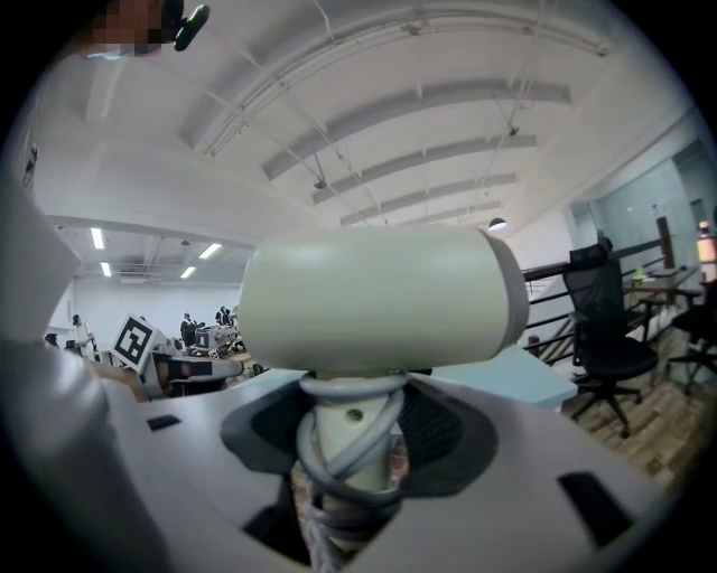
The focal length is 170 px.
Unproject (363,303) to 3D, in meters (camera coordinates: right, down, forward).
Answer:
(0.001, 0.005, 0.061)

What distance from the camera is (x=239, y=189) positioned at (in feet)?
7.120

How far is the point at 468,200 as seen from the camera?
469.6 cm

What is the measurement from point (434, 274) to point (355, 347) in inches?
1.63

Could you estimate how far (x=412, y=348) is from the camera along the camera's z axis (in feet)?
0.212

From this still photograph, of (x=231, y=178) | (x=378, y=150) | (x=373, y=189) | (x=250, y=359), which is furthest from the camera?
(x=373, y=189)

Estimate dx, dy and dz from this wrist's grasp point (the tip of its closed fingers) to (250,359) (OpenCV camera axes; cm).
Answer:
(-89.6, 52.6, 108.6)

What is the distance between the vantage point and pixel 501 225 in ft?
11.972

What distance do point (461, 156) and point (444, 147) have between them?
16.49 inches

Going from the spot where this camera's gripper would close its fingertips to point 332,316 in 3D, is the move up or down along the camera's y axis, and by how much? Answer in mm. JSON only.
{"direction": "up", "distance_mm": 43}

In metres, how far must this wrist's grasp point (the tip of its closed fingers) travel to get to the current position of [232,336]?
2.059

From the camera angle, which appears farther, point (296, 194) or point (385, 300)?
point (296, 194)

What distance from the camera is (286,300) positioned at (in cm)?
6.3

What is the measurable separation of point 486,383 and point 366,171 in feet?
14.183

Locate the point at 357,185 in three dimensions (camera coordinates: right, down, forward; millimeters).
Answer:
(-57, -2460, 3621)

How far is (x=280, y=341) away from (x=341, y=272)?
0.038m

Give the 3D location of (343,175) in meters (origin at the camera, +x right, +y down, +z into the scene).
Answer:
(-0.386, -2.607, 3.419)

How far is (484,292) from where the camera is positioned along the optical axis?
59 mm

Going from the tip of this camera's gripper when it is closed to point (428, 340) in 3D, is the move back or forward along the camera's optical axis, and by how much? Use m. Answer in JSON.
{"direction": "back", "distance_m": 0.044}

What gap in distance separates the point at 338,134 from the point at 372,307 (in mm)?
3214

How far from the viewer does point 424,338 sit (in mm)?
62

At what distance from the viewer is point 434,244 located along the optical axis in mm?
66

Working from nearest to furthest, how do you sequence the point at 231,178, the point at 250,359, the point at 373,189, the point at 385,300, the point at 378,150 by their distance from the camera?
the point at 385,300, the point at 250,359, the point at 231,178, the point at 378,150, the point at 373,189

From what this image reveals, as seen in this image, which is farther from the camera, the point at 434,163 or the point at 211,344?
the point at 434,163

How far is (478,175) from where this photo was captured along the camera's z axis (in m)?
3.599

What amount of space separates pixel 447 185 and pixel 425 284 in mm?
5706

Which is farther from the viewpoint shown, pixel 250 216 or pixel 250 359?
pixel 250 216
